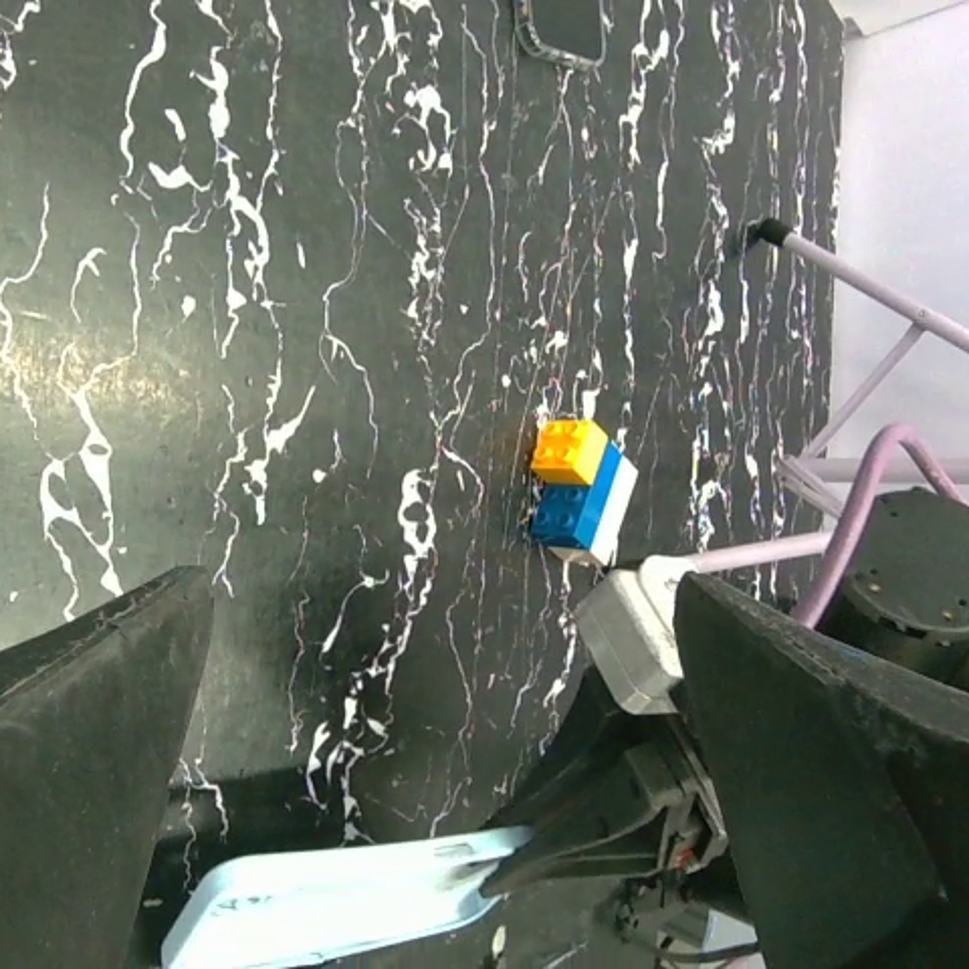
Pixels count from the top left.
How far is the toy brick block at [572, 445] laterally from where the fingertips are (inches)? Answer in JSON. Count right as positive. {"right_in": 2.7}
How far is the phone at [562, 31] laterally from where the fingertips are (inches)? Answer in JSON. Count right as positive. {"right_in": 2.5}
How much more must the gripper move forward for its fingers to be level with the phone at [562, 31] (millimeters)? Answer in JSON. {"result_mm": 407}
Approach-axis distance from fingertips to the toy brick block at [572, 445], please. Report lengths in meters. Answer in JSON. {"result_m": 0.222}
